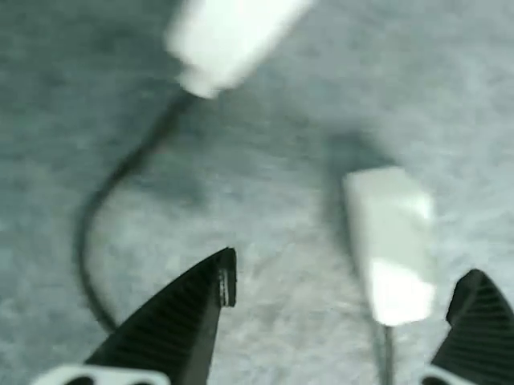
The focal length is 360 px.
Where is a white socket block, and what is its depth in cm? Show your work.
Position in the image: (391, 241)
Edges: (384, 167), (405, 323)
Apparent size = √((405 - 384)² + (323 - 167)²) = 157 px
Real size ≈ 5.4 cm
Depth = focal length × real size / apparent size = 360 × 5.4 / 157 = 12.4 cm
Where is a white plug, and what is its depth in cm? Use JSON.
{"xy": [229, 36], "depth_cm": 9.5}
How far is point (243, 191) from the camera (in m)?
0.132
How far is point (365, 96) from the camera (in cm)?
12.1
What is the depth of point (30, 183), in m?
0.131
